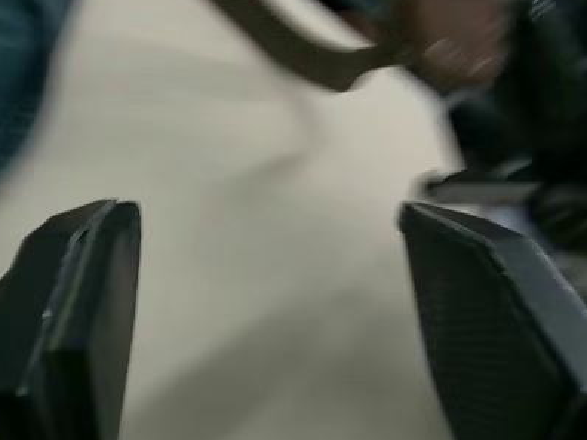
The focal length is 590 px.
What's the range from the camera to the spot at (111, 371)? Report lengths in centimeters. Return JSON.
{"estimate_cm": 6.8}
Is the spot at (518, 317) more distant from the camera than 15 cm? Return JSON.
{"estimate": false}
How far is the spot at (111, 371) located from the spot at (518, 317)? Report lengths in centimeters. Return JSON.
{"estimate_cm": 4.6}
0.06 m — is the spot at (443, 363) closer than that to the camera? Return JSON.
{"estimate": false}
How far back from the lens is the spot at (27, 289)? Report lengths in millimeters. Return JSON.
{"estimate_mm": 60}
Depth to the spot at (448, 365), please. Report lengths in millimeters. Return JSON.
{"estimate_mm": 83}
